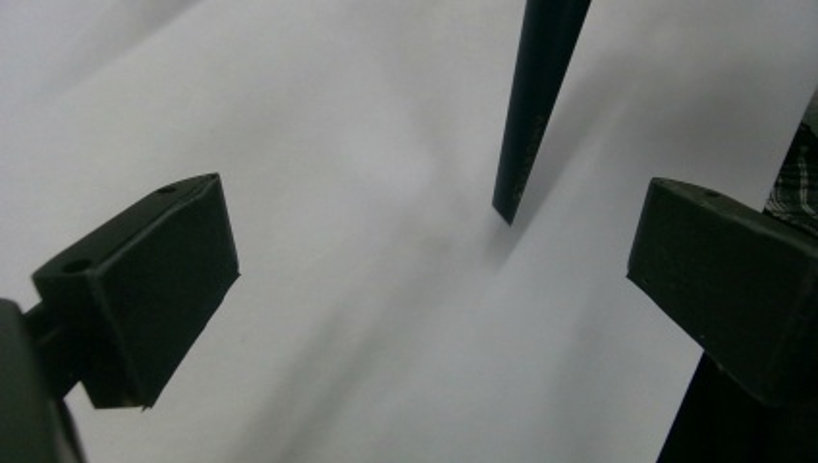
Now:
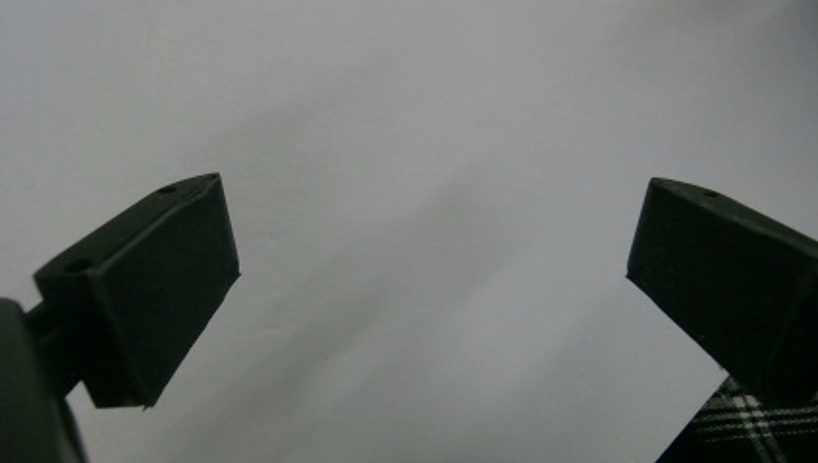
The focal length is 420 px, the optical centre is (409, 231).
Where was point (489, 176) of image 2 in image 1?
[267, 416]
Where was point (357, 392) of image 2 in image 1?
out of view
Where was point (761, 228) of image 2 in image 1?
on the gripper
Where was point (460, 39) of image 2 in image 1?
hidden
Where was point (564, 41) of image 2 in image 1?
[347, 177]
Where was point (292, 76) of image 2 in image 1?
out of view
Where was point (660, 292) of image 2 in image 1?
on the gripper
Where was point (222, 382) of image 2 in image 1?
out of view
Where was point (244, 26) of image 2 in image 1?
out of view
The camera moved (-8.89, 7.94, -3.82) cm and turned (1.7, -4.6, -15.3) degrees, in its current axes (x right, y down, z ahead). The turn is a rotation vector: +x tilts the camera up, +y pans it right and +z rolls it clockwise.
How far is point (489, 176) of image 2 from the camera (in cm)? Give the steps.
Match in image 1: (267, 416)
Lens distortion: small
Without the rotation = (267, 416) rotated by (-1.7, 4.6, 15.3) degrees = (258, 386)
Shift in x = 258 - 489 = -231 px
Pixels from centre = 258 - 409 = -151 px
Depth = (focal length * move right - pixels from centre * move ahead) / shift = (420 * (-8.89) - (-151) * (-3.82)) / (-231) = (-3733.8 - 576.82) / (-231) = -4310.62 / (-231) = 18.7 cm
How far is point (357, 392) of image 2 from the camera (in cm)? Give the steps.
Match in image 1: out of view, so can't triangulate
Estimated depth ≈ 14.6 cm
